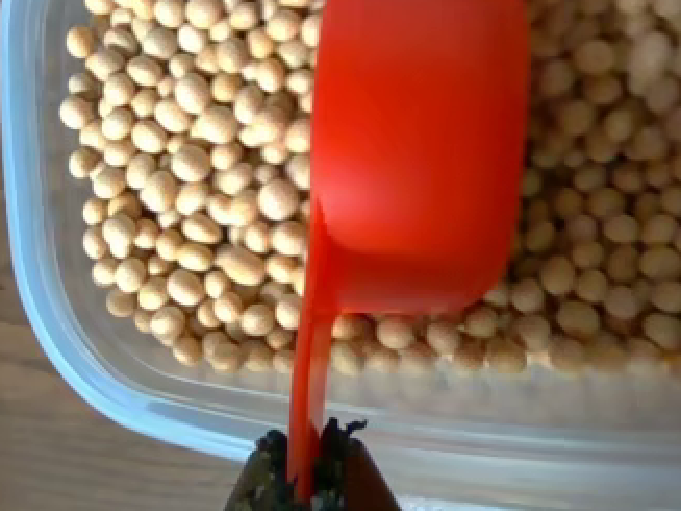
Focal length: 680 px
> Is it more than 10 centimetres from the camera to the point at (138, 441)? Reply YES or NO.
YES.
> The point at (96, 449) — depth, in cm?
23.5
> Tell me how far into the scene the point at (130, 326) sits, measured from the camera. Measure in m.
0.140
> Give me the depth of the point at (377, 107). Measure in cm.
9.8
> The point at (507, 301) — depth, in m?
0.125
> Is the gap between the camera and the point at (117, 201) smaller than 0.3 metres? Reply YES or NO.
YES.
